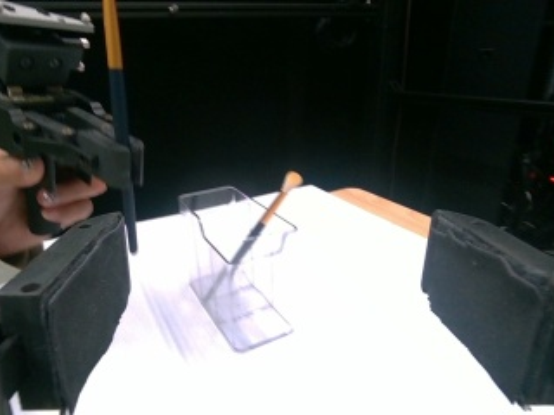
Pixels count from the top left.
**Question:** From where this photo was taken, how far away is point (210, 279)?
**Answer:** I'd estimate 0.33 meters.

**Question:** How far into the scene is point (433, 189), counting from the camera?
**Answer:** Maybe 1.62 meters.

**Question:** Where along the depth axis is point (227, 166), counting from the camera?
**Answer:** Somewhere near 1.30 meters.

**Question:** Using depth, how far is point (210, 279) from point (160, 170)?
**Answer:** Just about 0.90 meters.

